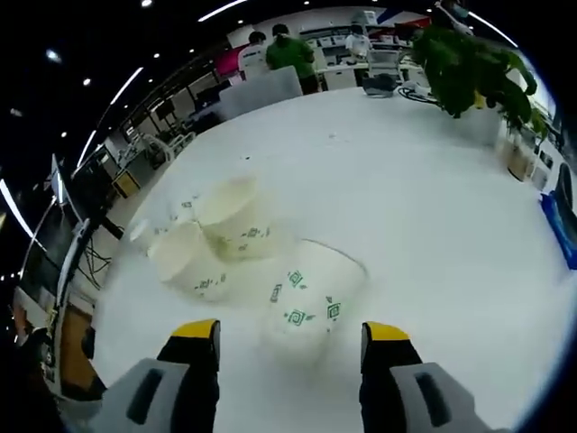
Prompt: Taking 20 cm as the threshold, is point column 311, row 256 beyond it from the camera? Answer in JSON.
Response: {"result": false}

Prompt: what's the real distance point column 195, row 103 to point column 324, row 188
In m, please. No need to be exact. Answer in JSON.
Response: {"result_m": 4.54}

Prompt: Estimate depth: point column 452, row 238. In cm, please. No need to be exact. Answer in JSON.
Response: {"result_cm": 16}

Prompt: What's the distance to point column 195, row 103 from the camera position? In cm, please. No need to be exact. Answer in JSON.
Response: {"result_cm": 316}

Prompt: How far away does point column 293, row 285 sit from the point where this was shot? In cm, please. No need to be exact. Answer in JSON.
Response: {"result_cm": 13}

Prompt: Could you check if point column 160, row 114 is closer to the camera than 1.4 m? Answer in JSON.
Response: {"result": false}

